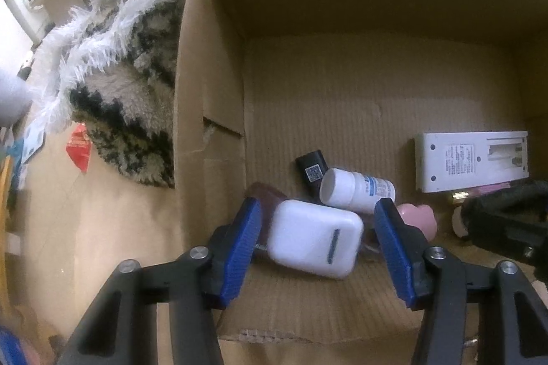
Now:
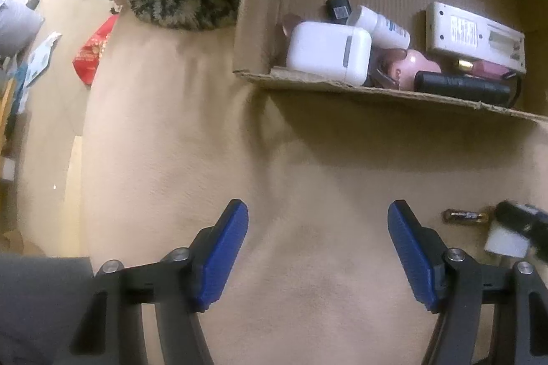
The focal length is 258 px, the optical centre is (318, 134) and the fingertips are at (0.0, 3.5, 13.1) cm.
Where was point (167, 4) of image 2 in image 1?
[131, 161]
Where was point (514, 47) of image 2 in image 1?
[516, 149]
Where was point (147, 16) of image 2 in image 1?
[115, 168]
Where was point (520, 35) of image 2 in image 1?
[522, 134]
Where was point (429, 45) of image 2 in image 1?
[419, 186]
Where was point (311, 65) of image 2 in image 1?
[293, 259]
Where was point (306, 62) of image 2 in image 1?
[288, 255]
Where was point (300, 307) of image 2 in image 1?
out of view
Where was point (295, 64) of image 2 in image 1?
[276, 256]
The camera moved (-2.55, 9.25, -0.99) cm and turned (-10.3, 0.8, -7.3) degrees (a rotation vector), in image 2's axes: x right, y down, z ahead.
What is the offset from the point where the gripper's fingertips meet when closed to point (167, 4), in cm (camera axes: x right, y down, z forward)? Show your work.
Same point in image 1: (131, 161)
Lens distortion: too large to triangulate
Depth by eye ~ 19.3 cm
Right of the camera ~ -14.4 cm
Down from the camera ~ -12.5 cm
From the fingertips = (right, down, depth) - fingertips = (-14.4, -12.5, 19.3) - (0.0, 3.5, 13.1) = (-14.4, -16.0, 6.2) cm
Would closing now pinch that exact spot? no
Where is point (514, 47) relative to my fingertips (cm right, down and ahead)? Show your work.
Same point in image 1: (516, 149)
Lens distortion: too large to triangulate
Depth by eye ~ 19.7 cm
Right of the camera ~ 20.3 cm
Down from the camera ~ -9.0 cm
From the fingertips = (right, down, depth) - fingertips = (20.3, -9.0, 19.7) - (0.0, 3.5, 13.1) = (20.3, -12.5, 6.6) cm
Would closing now pinch that exact spot? no
